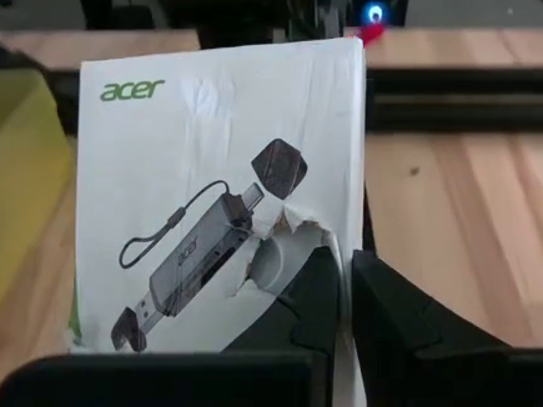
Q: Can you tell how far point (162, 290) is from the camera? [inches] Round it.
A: 5 in
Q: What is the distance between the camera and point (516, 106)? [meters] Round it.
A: 0.31 m
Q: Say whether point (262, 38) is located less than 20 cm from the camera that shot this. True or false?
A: false
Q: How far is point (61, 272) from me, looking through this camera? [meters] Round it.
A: 0.26 m
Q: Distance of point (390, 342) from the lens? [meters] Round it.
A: 0.07 m
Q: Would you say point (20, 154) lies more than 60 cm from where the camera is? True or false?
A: false
